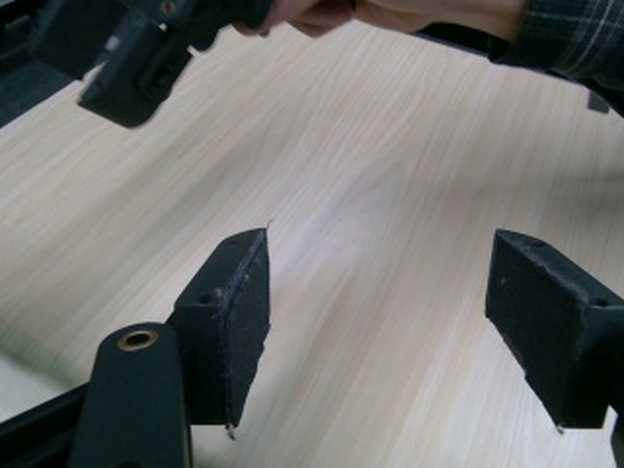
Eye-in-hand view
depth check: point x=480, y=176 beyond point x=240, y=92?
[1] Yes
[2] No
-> [2] No
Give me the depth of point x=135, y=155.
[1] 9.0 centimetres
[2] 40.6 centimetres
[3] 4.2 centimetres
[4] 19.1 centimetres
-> [2] 40.6 centimetres
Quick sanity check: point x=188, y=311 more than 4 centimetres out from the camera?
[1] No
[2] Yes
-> [2] Yes
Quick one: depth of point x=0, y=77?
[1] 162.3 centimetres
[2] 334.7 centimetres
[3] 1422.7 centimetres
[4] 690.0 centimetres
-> [1] 162.3 centimetres
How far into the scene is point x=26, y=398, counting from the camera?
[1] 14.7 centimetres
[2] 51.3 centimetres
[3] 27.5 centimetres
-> [3] 27.5 centimetres
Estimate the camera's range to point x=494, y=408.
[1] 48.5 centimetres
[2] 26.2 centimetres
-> [2] 26.2 centimetres
